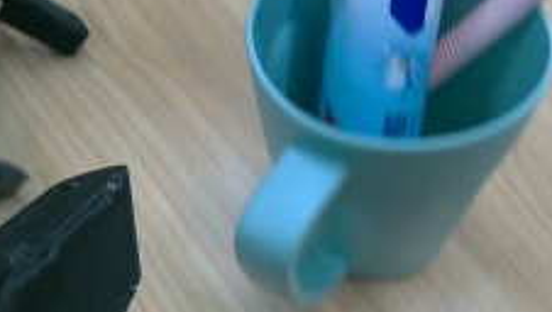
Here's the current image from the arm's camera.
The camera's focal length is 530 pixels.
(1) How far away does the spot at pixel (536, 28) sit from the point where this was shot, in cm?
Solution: I'd say 15.1 centimeters.
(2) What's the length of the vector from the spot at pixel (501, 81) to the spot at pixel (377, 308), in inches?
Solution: Straight line: 3.8 inches.
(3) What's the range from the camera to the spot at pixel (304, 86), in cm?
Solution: It's about 19.4 centimeters away.
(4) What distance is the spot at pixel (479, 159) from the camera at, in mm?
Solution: About 134 millimeters from the camera.
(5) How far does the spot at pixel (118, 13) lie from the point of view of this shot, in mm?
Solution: Roughly 313 millimeters.
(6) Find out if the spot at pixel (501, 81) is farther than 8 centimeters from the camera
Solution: Yes.
